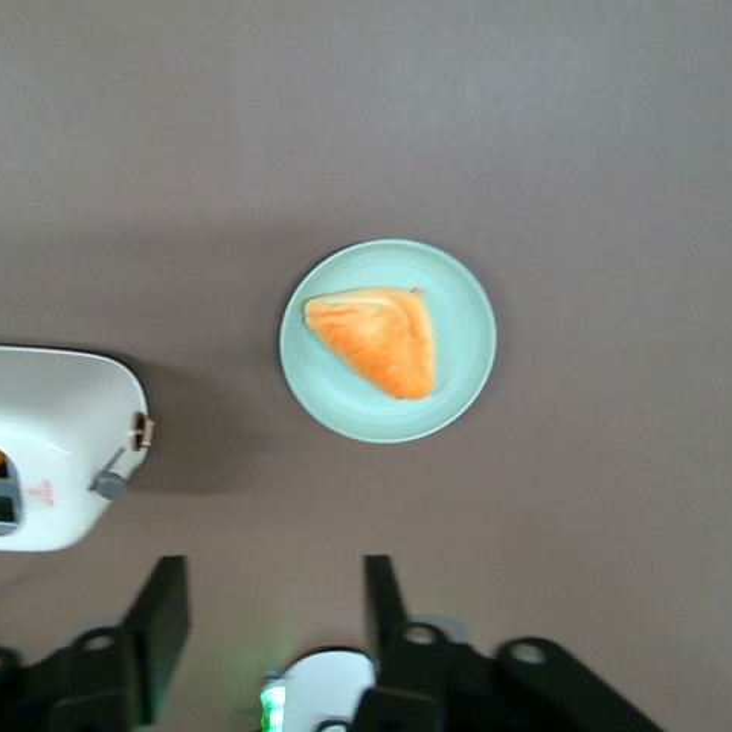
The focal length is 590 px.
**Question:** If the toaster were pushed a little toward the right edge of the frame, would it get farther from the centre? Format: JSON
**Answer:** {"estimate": "no"}

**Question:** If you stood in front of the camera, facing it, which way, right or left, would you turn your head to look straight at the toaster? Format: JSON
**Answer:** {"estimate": "right"}

